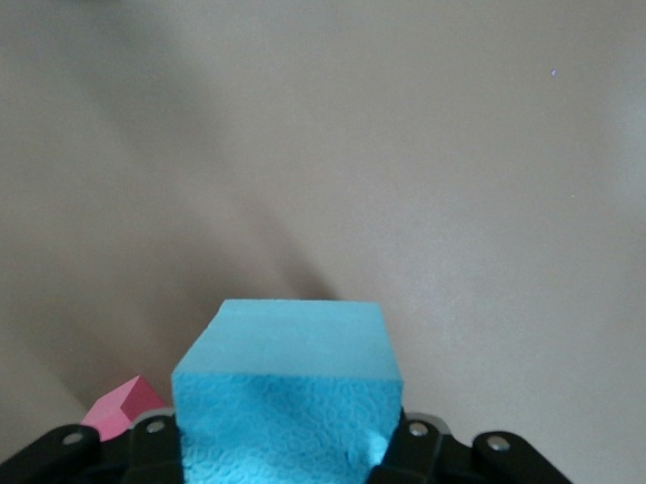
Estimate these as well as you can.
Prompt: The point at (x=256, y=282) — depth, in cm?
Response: 45.6

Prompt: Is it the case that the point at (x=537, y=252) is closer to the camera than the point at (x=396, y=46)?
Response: no

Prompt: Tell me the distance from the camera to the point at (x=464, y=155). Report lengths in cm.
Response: 43.5

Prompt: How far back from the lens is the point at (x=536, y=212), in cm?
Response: 45.7

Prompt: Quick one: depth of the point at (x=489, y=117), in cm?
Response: 42.7

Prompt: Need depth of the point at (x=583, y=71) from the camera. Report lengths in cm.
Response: 42.1

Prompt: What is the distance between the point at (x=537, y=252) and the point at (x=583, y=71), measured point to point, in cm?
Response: 18.8

